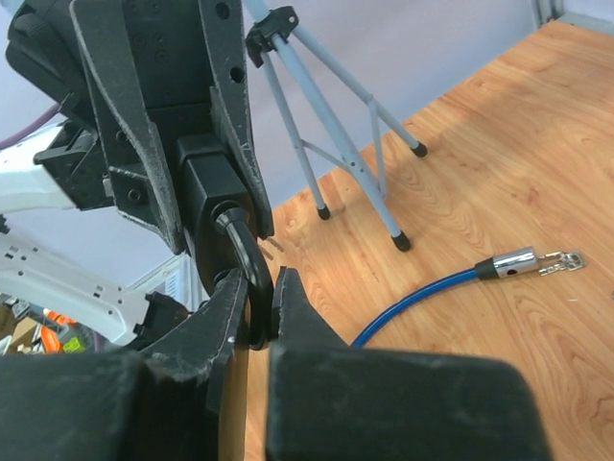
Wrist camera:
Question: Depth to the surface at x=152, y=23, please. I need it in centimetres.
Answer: about 19.1 cm

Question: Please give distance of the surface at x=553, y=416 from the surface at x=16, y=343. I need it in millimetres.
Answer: about 1240 mm

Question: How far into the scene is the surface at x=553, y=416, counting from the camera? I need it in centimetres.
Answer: about 37.3 cm

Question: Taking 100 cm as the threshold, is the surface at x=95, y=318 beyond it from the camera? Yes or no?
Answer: no

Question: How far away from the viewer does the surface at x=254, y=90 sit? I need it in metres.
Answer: about 0.697 m

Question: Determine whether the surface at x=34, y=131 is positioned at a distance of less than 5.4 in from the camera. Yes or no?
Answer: no

